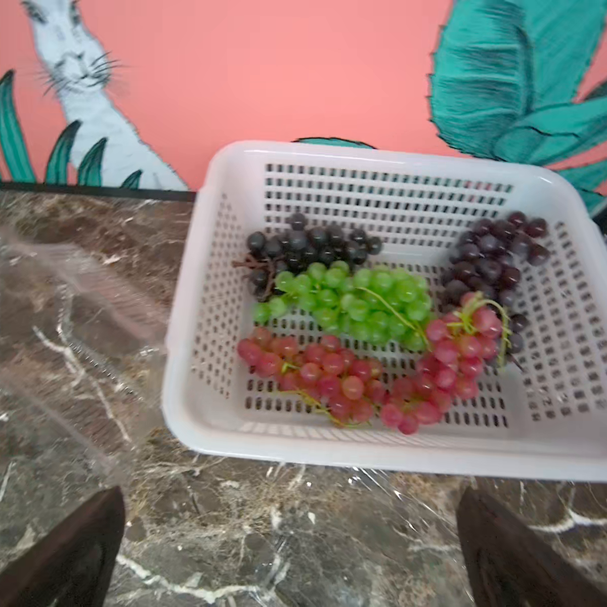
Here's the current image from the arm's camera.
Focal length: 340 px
> The white basket near 570,418 closer than 0.2 m to the fingertips? True or false?
false
